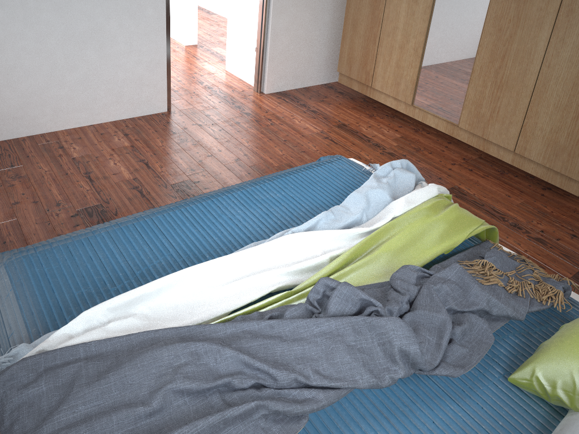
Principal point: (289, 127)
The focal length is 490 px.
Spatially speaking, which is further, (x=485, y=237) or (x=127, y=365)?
(x=485, y=237)

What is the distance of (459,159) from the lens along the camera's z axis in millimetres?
3593

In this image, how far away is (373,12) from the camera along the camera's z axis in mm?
4012

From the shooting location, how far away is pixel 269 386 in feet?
4.27

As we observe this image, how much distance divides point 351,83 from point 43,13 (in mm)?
2503

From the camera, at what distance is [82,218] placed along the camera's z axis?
2564mm

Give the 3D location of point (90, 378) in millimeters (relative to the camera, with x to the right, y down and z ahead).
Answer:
(-513, 647, 1270)

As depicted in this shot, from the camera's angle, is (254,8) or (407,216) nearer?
(407,216)

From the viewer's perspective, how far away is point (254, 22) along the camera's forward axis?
439 centimetres

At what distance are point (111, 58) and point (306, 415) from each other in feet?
9.30

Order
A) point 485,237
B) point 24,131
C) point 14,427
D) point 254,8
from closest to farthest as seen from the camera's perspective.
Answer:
point 14,427
point 485,237
point 24,131
point 254,8

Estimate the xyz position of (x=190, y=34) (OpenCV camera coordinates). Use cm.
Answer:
(-112, -105, 559)

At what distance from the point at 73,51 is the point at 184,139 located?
36.8 inches

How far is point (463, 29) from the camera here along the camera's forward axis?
3.40m

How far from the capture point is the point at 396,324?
4.60 feet

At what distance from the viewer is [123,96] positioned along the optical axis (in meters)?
3.63

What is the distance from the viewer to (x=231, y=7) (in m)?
4.64

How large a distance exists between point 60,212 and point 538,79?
2872 millimetres

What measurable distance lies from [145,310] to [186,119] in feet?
7.63

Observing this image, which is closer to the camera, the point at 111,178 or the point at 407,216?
the point at 407,216

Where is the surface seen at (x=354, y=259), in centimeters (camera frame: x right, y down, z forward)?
(25, 51, 191)

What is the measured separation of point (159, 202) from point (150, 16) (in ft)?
4.76

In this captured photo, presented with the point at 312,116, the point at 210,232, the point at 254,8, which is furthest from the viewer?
the point at 254,8
